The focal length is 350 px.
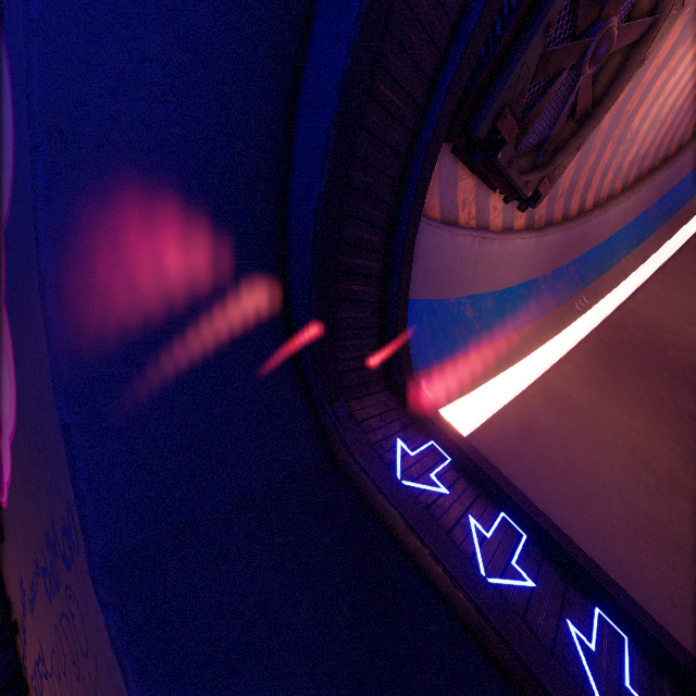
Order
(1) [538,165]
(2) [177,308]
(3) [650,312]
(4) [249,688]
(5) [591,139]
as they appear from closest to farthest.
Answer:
(4) [249,688] < (2) [177,308] < (1) [538,165] < (5) [591,139] < (3) [650,312]

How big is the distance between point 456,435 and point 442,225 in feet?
15.6

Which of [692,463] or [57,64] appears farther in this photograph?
[692,463]

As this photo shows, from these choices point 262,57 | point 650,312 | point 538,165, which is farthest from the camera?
point 650,312

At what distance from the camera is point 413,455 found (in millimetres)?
5227

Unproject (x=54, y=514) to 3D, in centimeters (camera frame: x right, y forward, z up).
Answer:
(-249, 296, -142)

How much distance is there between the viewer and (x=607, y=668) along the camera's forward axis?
3809 mm

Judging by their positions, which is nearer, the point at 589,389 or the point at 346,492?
the point at 346,492

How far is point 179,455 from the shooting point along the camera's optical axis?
3.17 metres

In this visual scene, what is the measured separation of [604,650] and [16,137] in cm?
778

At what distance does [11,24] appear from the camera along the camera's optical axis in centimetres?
274

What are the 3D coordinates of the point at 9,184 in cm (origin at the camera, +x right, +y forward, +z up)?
(-311, 319, 150)

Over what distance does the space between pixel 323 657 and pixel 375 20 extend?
619cm

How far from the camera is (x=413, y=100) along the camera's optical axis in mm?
5266

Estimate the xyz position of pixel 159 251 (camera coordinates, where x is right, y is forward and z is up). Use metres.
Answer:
(-1.87, 3.45, 0.96)

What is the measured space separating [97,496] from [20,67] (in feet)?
10.9

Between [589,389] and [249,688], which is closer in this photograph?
[249,688]

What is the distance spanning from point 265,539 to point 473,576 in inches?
86.8

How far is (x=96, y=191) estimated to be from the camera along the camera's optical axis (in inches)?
118

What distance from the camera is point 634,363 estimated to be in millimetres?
14094

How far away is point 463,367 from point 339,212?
18.9 feet

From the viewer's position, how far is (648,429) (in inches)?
438

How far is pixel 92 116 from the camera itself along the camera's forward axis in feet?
9.62
